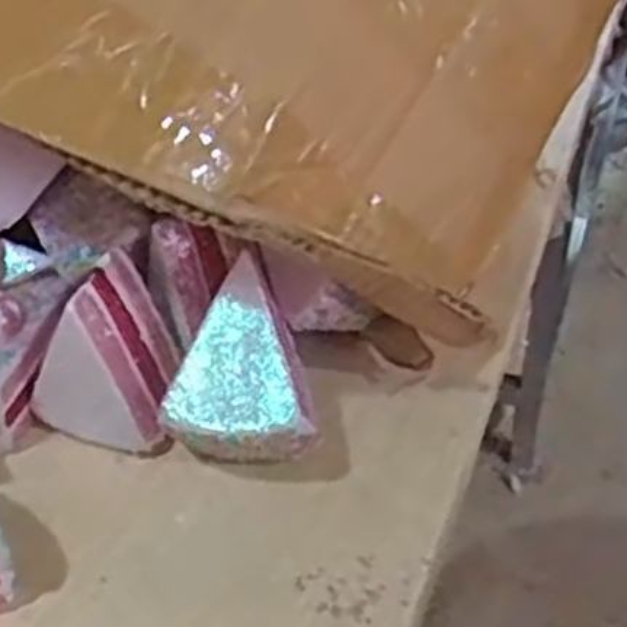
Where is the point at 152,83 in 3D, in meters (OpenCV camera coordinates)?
(-0.065, -0.092, 0.419)

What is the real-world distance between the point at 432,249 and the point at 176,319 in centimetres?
13.1

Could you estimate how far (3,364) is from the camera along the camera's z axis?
0.49m

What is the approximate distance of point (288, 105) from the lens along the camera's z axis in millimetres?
445

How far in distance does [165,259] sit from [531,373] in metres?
1.34

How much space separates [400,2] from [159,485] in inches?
9.76

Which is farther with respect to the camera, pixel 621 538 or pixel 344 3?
pixel 621 538

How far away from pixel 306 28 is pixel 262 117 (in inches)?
1.73

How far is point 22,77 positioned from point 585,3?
314 millimetres

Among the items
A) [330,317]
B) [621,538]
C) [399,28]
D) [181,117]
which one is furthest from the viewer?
[621,538]

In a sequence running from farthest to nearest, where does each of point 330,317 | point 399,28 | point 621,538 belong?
point 621,538, point 330,317, point 399,28

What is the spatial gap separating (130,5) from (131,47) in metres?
0.02

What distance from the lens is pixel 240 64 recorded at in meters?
0.43

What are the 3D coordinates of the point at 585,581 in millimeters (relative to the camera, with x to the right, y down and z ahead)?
(407, 403, 1629)

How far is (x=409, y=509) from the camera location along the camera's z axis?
505 millimetres

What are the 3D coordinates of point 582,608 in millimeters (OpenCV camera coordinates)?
(385, 425, 1558)

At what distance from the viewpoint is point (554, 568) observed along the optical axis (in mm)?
1636

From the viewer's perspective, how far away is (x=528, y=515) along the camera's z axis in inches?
68.23

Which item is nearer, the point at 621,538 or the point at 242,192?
the point at 242,192

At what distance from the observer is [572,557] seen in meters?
1.68

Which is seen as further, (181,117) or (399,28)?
(399,28)

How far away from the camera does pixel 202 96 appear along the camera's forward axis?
16.75 inches

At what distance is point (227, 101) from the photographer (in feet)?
1.40
